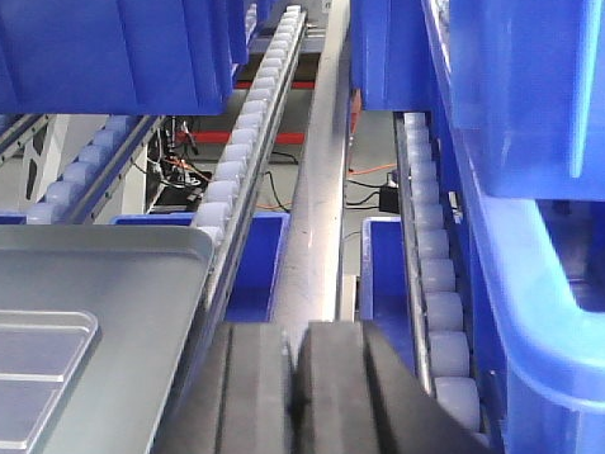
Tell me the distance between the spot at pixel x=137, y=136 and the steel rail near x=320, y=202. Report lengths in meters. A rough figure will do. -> roughly 0.26 m
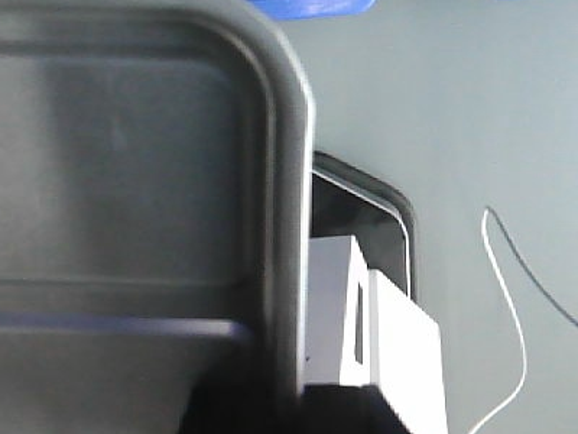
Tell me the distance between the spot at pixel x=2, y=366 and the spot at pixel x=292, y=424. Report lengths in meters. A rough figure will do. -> roughly 0.06 m
